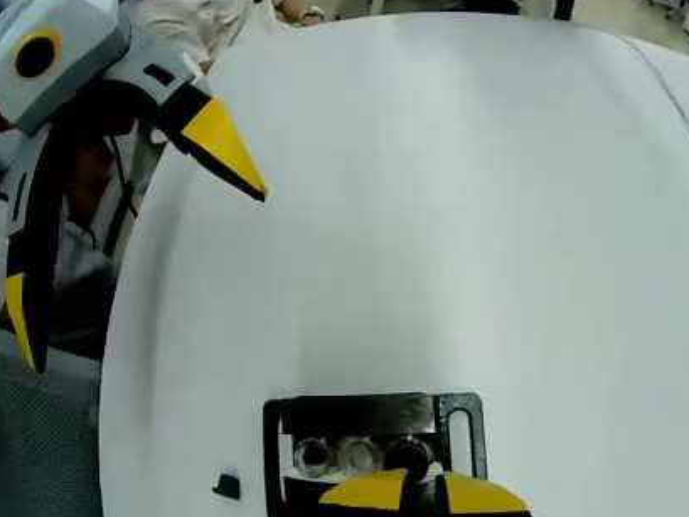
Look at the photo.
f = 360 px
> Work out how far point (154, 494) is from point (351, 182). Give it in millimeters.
294 millimeters
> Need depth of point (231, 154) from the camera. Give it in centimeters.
I'd say 14.0 centimeters.
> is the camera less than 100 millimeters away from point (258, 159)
No
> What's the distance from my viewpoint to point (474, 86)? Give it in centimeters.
Looks like 31.9 centimeters.
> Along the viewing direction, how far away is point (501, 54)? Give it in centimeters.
34.3 centimeters, roughly.
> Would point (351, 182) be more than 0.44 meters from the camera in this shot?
No
